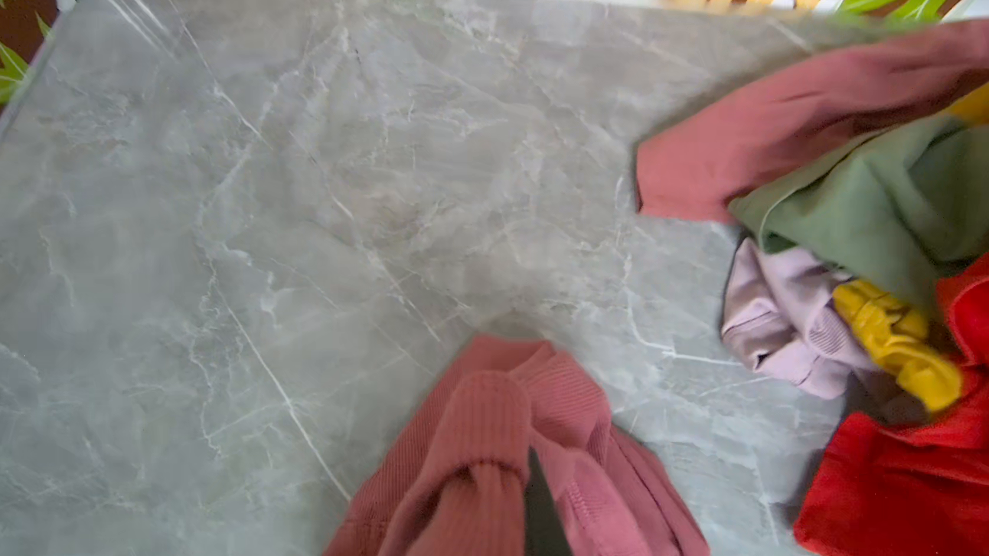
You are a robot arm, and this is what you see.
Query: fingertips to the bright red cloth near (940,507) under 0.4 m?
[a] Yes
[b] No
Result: a
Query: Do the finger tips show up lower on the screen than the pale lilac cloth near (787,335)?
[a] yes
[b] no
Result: a
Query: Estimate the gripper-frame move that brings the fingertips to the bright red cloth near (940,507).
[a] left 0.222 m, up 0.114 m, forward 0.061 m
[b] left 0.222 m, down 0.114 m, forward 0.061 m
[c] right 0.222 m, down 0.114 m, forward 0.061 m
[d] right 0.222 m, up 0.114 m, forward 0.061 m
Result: c
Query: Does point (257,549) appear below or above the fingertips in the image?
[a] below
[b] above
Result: a
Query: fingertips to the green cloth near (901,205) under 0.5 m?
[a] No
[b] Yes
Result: b
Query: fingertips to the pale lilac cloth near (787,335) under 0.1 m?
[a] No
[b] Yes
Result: a
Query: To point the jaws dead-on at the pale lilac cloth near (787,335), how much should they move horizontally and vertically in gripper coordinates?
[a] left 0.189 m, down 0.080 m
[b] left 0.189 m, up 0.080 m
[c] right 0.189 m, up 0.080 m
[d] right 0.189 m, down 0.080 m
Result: d
